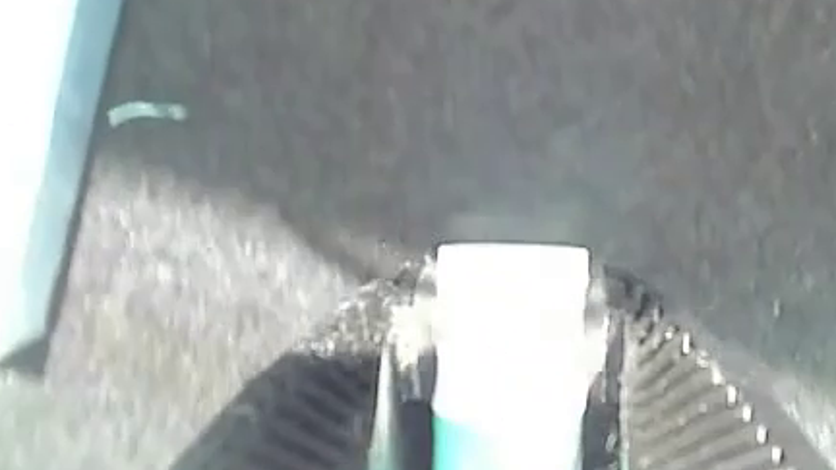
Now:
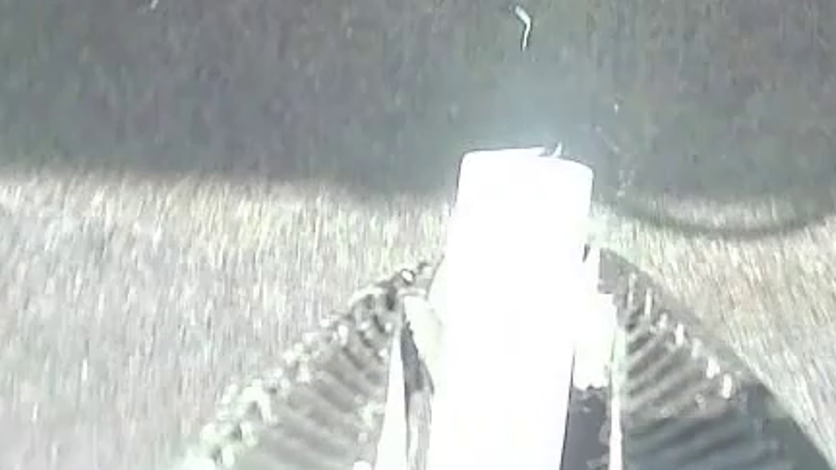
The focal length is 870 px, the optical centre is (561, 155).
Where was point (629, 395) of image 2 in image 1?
on the gripper
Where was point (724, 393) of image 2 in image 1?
on the gripper
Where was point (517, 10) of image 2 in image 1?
out of view
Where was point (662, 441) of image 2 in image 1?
moved
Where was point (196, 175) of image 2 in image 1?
out of view
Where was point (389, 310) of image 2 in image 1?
moved
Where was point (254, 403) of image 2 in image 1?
on the gripper
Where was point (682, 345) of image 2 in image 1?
on the gripper
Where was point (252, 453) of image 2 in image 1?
on the gripper
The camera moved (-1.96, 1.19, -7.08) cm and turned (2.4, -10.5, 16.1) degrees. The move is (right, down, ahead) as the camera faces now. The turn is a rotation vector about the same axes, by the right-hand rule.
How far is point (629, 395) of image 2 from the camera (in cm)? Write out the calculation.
In image 1: it moves with the camera, so can't triangulate
Depth by eye ≈ 10.6 cm
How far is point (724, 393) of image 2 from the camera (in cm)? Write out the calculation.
In image 1: it moves with the camera, so can't triangulate
Depth by eye ≈ 10.6 cm
